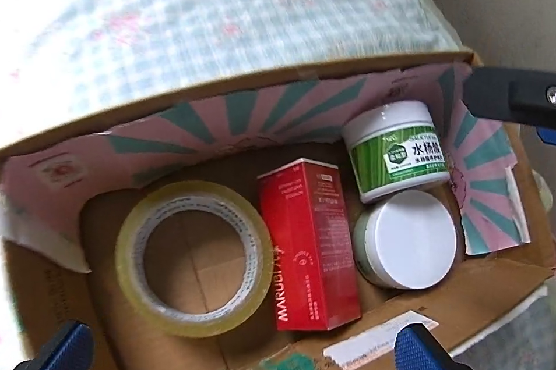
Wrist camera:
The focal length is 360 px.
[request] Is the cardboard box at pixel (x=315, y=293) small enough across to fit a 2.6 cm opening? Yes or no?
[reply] No.
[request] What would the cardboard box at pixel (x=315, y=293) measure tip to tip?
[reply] 11.0 cm.
